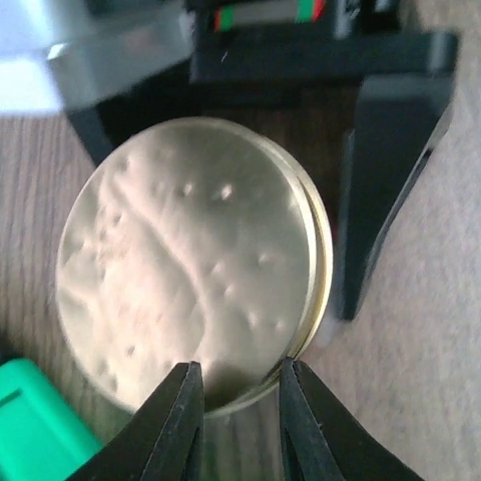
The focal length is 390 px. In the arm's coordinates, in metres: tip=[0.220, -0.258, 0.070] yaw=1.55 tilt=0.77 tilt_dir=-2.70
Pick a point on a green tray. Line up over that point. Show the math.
Green tray: pixel (7, 426)
Where the gripper would land: (242, 386)
Error right in the image ≈ -0.107 m
Error up in the image ≈ -0.020 m
Image right, in the arm's axes = (cos(yaw), sin(yaw)) = (cos(1.55), sin(1.55)) = (0.021, 1.000)
Image up, in the arm's axes = (-sin(yaw), cos(yaw)) = (-1.000, 0.021)
Move = error right × image right + error up × image up = -0.107 × (0.021, 1.000) + (-0.020) × (-1.000, 0.021) = (0.018, -0.107) m
Goal = tip + move = (0.220, -0.258) + (0.018, -0.107) = (0.238, -0.365) m
Distance to move = √(0.018² + (-0.107)²) = 0.109 m
Lined up before moving (within 0.02 m)? 0.109 ≥ 0.02, so no
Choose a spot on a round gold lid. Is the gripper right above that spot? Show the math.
Round gold lid: pixel (187, 255)
Where the gripper would land: (242, 386)
Error right in the image ≈ -0.015 m
Error up in the image ≈ 0.034 m
Image right, in the arm's axes = (cos(yaw), sin(yaw)) = (cos(1.55), sin(1.55)) = (0.021, 1.000)
Image up, in the arm's axes = (-sin(yaw), cos(yaw)) = (-1.000, 0.021)
Move = error right × image right + error up × image up = -0.015 × (0.021, 1.000) + 0.034 × (-1.000, 0.021) = (-0.034, -0.014) m
Goal = tip + move = (0.220, -0.258) + (-0.034, -0.014) = (0.186, -0.272) m
Distance to move = √((-0.034)² + (-0.014)²) = 0.037 m
Lined up (within 0.02 m)? 0.037 ≥ 0.02, so no
